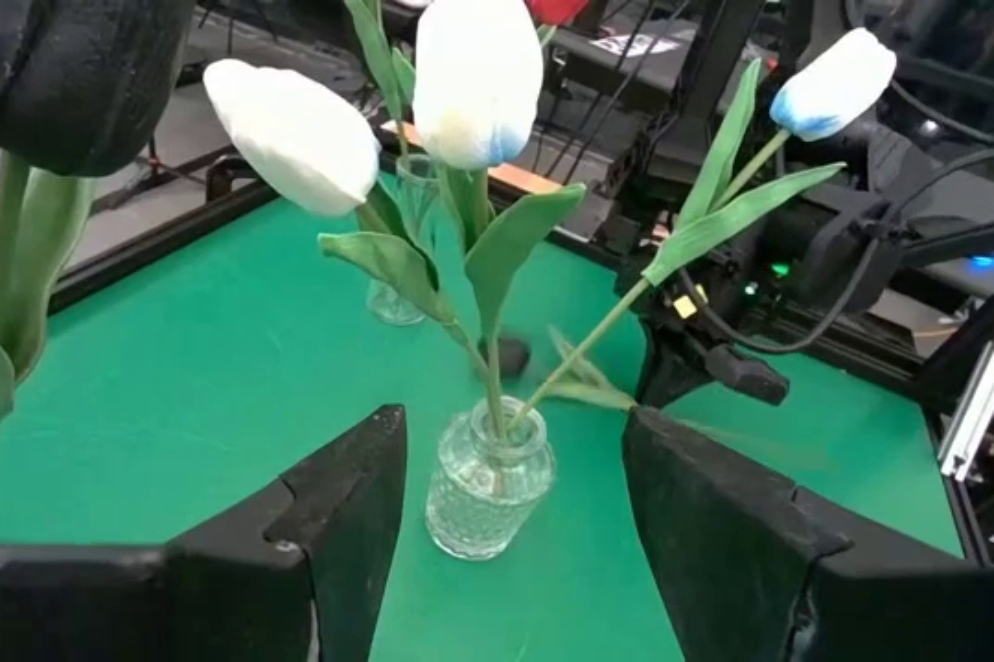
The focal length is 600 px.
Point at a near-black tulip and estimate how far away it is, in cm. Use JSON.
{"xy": [48, 72], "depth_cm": 8.9}
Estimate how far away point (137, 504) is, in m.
0.356
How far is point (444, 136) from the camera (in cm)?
14.9
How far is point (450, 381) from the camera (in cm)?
49.9
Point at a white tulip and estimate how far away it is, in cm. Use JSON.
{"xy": [477, 52], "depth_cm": 13.7}
